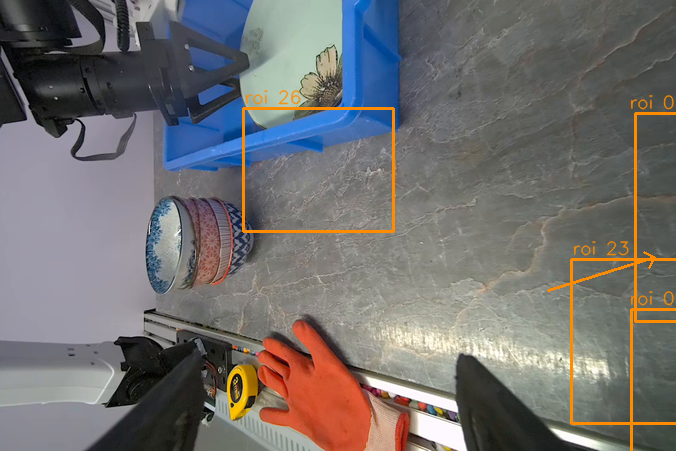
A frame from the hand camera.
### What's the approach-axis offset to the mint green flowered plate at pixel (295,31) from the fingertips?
The mint green flowered plate at pixel (295,31): 341 millimetres.

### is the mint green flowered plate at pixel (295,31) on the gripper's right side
no

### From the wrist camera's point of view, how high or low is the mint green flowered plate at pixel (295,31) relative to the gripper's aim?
Roughly 105 millimetres up.

